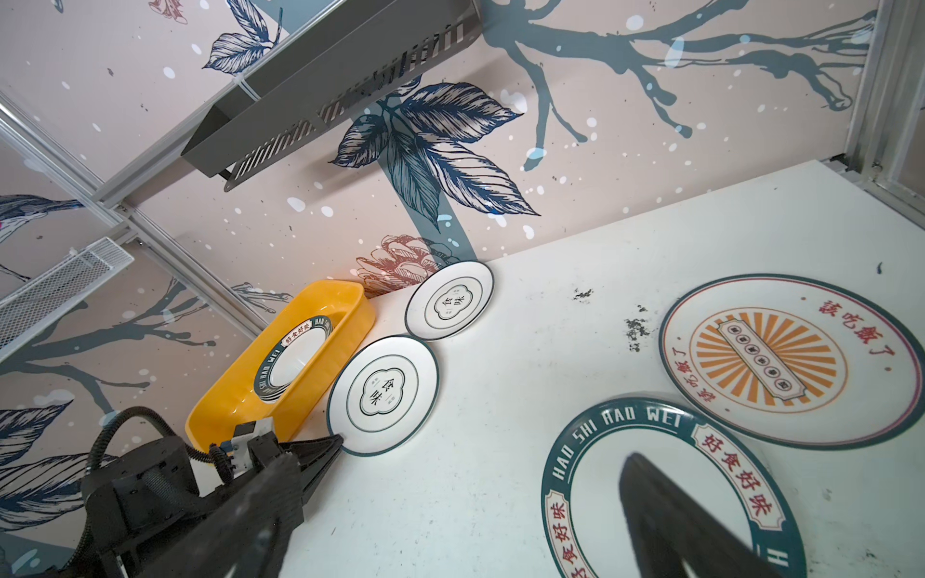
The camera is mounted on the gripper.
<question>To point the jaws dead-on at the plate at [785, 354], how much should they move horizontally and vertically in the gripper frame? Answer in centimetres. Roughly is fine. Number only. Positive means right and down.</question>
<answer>(+31, +11)</answer>
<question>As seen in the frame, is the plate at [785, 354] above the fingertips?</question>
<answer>yes</answer>
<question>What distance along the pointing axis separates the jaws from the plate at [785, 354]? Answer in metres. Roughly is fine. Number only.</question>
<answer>0.18</answer>
